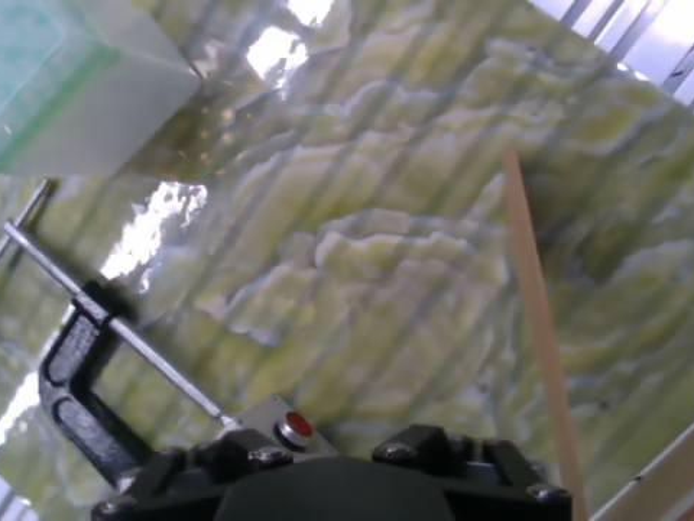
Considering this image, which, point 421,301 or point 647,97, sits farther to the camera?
point 421,301

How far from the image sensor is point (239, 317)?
0.529 m

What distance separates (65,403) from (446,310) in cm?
33.8

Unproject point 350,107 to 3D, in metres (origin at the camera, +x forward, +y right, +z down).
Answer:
(0.487, 0.003, -0.114)

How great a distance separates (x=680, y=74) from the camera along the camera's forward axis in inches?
16.58

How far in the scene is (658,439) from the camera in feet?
1.444

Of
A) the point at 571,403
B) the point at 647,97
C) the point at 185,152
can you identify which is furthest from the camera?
the point at 185,152

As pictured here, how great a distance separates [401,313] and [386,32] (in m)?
0.206

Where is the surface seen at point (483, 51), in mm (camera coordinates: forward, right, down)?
(455, 95, -145)

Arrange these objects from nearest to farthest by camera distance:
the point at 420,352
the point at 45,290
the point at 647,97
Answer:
the point at 647,97 < the point at 420,352 < the point at 45,290

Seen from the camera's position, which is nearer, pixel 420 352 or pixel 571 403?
pixel 571 403

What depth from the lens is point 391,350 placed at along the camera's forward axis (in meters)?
0.493

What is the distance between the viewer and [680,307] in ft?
1.411

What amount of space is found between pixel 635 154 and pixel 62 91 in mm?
369

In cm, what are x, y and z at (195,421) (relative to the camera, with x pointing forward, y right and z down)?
(54.9, -12.7, 13.5)

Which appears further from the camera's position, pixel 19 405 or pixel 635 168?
pixel 19 405

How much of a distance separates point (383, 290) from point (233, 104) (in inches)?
7.41

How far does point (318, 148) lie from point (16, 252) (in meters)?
0.301

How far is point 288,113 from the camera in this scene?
0.502 m

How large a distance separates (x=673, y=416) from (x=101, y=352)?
0.450m

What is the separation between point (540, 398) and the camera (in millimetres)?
462

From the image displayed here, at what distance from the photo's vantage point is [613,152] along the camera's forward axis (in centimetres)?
43.5

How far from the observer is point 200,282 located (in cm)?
53.7
